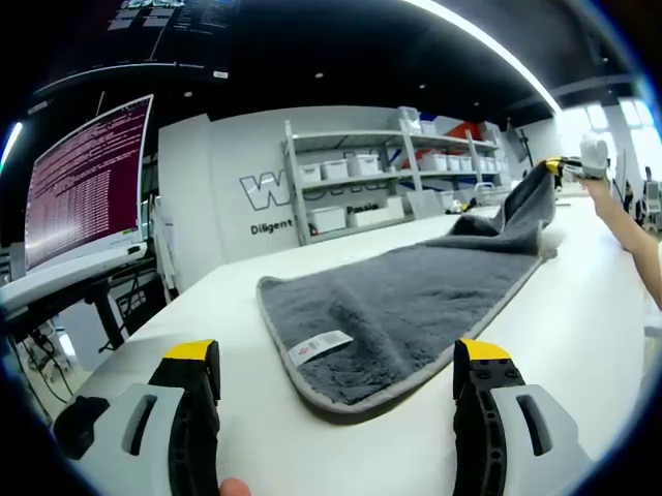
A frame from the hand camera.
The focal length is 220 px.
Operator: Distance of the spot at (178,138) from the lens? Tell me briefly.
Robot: Estimated at 79.4 inches.
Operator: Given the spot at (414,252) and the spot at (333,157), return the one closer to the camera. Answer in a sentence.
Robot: That would be the spot at (414,252).
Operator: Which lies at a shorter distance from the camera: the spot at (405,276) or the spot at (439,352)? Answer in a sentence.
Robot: The spot at (439,352) is closest.
